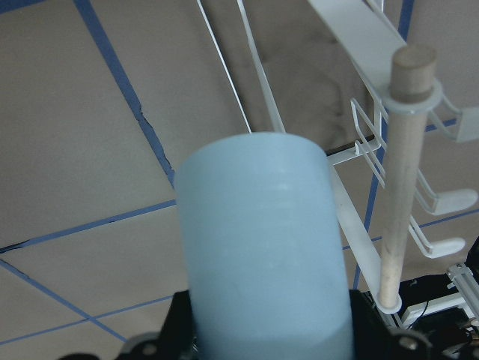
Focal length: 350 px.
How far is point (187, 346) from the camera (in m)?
0.122
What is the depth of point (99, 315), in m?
0.584
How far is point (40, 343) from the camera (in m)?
0.618
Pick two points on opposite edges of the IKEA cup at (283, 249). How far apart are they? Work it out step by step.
Physical span ≈ 6.1 cm
Edges: (186, 263), (340, 241)
Span in pixels = √((340 - 186)² + (263 - 241)²) = 156 px
